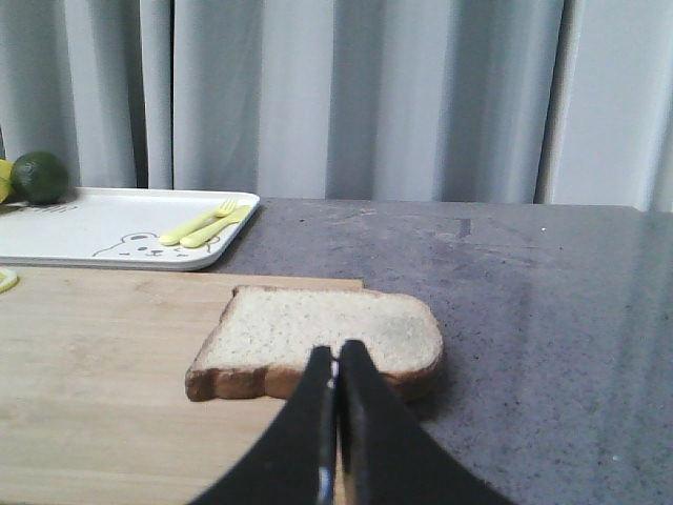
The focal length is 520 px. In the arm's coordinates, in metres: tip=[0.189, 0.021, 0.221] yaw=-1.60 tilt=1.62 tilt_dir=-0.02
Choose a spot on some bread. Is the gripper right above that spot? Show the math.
Bread: pixel (256, 352)
Where the gripper would land: below the picture
Error right in the picture ≈ -0.051 m
Error up in the picture ≈ 0.155 m
Picture right, in the arm's axes = (cos(yaw), sin(yaw)) = (cos(-1.60), sin(-1.60)) = (-0.029, -1.000)
Picture up, in the arm's axes = (-sin(yaw), cos(yaw)) = (1.000, -0.029)
Move = error right × picture right + error up × picture up = -0.051 × (-0.029, -1.000) + 0.155 × (1.000, -0.029) = (0.156, 0.047) m
Goal = tip + move = (0.189, 0.021) + (0.156, 0.047) = (0.345, 0.068) m
Distance to move = √(0.156² + 0.047²) = 0.163 m
Lined up (within 0.02 m)? 0.163 ≥ 0.02, so no
